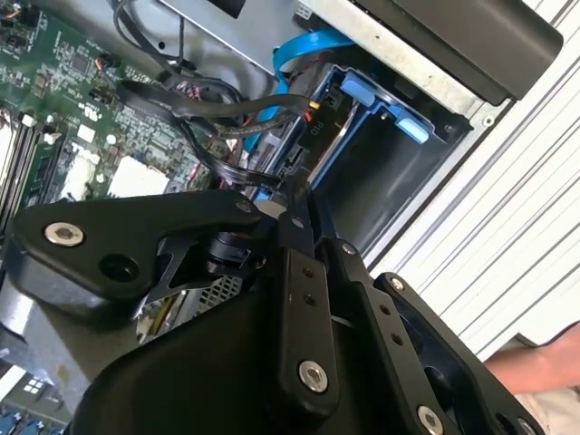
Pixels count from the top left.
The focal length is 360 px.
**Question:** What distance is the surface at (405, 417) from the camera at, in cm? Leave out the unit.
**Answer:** 6.4

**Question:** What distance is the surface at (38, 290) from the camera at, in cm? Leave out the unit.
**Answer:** 6.6

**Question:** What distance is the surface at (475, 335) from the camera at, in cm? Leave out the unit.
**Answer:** 40.8

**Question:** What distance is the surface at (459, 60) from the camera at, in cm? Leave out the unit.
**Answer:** 14.9

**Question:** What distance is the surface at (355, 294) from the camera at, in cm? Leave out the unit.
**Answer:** 9.9

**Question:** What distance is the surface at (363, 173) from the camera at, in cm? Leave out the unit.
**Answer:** 26.9

